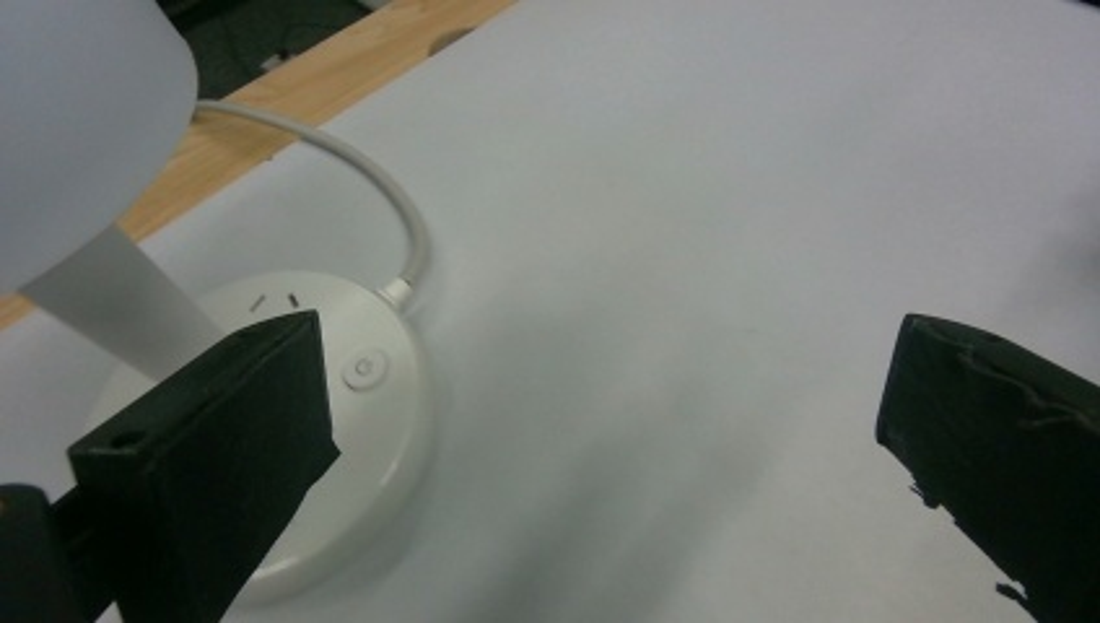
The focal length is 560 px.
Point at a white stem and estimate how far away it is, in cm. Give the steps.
Pixel: (105, 292)
Edges: (94, 342), (161, 274)
Span in pixels = sqrt((161 - 94)^2 + (342 - 274)^2) = 95 px
Physical span: about 2.1 cm
Depth = focal length * physical span / span in pixels = 560 * 2.1 / 95 = 12.4 cm
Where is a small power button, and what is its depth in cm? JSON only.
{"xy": [369, 364], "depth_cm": 19.7}
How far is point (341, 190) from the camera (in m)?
0.283
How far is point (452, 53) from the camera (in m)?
0.343
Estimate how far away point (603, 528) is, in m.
0.193
